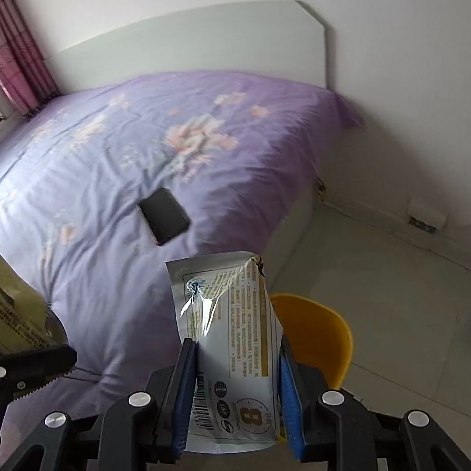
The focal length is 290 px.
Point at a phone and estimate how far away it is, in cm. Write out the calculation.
Location: (167, 220)
Endpoints: (148, 223), (180, 205)
Size in pixels = √((180 − 148)² + (223 − 205)²) = 37 px
True size ≈ 7.5 cm
Distance = focal length × true size ÷ size in pixels = 290 × 7.5 ÷ 37 = 58.8 cm
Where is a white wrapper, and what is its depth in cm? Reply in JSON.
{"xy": [221, 302], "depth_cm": 11.9}
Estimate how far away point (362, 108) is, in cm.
68.4
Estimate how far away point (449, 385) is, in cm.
68.0
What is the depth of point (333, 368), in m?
0.589
